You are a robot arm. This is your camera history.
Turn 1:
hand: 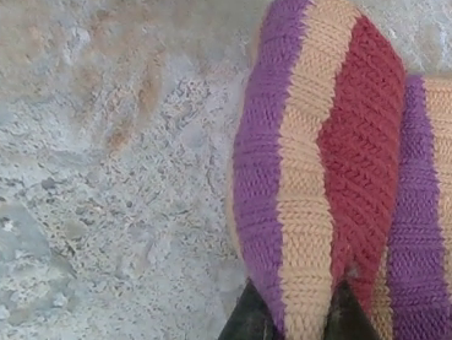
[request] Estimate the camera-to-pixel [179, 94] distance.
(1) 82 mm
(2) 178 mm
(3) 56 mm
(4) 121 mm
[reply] 4
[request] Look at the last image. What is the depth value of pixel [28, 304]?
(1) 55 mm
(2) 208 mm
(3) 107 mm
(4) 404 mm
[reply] 3
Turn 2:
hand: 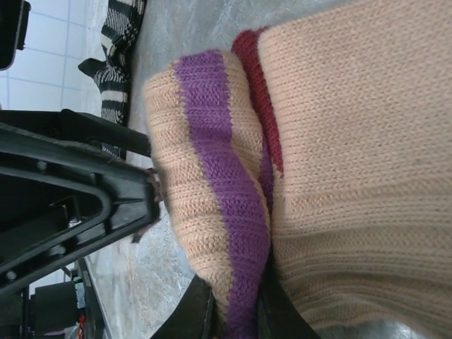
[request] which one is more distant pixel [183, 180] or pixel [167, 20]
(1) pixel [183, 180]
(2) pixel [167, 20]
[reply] 2
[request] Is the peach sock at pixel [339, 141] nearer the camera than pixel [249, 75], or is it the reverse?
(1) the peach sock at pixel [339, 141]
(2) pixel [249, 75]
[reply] 1
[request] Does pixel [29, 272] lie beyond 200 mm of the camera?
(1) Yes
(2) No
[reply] 2
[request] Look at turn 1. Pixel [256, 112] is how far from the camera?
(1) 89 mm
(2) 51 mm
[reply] 1
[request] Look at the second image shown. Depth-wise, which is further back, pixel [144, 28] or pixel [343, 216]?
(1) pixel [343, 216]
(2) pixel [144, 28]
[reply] 2
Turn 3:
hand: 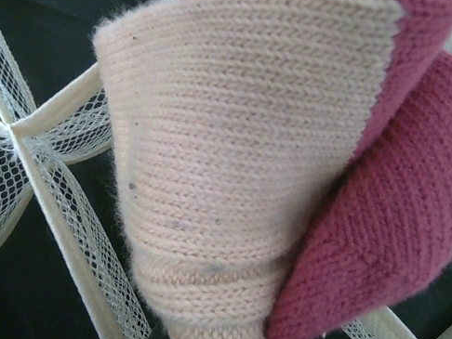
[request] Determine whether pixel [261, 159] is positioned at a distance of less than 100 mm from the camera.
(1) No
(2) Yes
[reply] 2
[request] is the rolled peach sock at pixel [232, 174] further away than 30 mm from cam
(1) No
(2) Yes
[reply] 2
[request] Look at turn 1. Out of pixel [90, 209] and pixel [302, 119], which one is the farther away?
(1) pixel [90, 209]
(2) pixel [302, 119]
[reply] 1
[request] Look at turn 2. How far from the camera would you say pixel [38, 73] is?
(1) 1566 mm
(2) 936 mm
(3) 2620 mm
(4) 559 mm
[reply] 4
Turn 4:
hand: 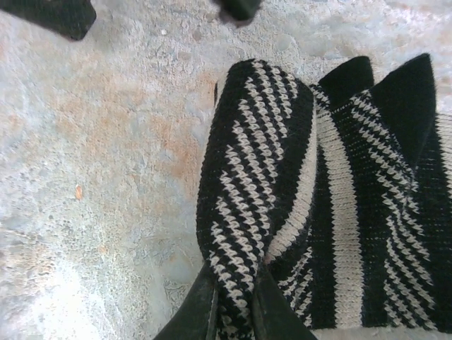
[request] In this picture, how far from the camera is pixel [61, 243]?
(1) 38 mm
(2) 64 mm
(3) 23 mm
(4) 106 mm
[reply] 4
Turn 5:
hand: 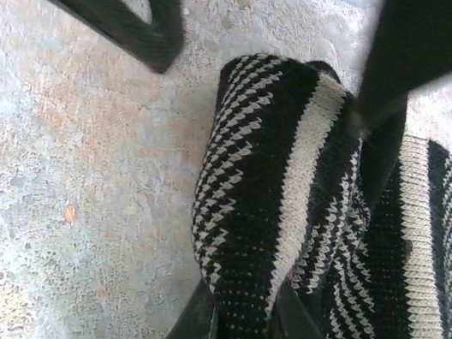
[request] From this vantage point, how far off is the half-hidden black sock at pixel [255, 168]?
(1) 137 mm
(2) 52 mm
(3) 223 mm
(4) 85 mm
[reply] 4
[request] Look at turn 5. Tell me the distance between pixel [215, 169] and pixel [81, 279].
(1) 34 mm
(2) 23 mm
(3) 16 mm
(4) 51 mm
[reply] 4
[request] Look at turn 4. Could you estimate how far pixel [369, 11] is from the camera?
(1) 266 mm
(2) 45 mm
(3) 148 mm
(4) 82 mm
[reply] 3
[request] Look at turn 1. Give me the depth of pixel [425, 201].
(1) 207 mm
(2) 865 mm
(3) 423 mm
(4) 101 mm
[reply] 4
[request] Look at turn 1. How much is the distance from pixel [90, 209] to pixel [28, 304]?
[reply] 22 mm
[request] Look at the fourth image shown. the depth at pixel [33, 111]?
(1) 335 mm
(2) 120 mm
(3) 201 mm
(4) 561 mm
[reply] 2
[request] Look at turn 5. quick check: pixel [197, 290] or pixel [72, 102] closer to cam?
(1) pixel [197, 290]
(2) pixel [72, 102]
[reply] 1
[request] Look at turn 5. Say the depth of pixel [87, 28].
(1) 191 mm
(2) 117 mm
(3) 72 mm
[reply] 2
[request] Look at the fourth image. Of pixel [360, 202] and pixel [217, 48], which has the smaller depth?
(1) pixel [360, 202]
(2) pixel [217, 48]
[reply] 1
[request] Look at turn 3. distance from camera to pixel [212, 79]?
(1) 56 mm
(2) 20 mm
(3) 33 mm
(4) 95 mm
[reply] 1
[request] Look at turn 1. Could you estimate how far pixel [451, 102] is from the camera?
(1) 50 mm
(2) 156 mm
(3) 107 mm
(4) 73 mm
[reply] 3
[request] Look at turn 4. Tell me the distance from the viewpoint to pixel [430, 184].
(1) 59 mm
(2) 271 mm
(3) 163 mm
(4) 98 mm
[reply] 4
